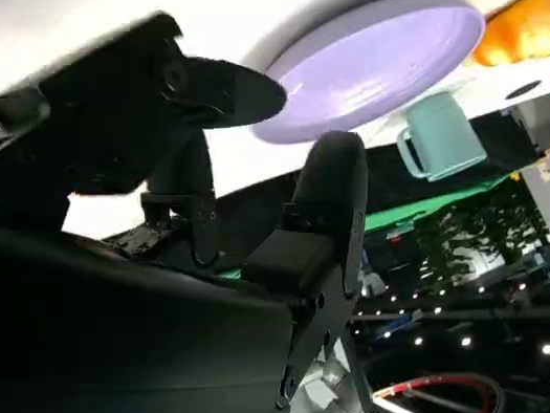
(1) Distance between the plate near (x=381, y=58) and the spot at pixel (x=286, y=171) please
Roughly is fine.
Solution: 28 cm
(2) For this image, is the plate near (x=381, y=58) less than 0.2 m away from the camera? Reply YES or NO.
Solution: NO
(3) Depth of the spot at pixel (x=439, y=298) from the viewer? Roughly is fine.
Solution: 459 cm
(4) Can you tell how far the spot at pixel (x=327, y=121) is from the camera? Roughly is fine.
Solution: 41 cm
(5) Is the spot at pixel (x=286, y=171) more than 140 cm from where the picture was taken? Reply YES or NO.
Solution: NO
